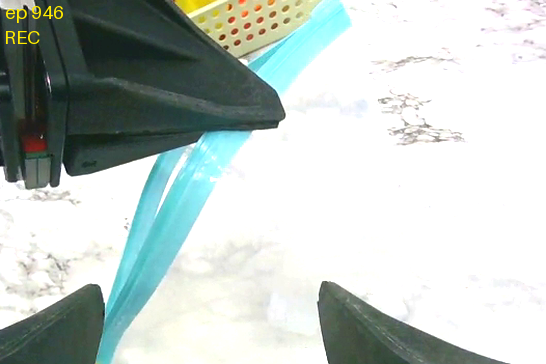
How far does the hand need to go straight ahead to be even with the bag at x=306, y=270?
Roughly 13.2cm.
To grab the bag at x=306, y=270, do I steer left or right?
Right, that's it.
